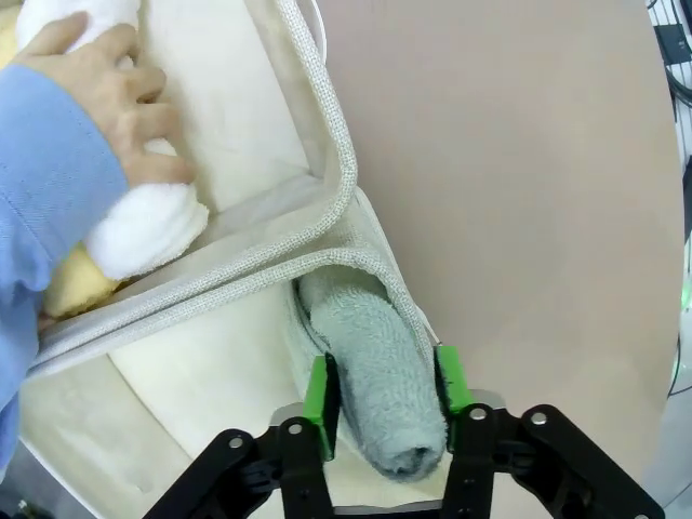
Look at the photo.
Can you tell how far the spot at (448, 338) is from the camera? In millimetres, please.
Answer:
About 330mm from the camera.
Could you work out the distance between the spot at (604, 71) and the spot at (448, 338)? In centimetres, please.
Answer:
I'd say 27.4cm.
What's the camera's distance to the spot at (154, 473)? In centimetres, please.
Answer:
Its depth is about 30.5cm.
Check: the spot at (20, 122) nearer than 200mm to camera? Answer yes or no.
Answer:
Yes
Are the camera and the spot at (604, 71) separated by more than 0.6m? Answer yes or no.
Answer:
No
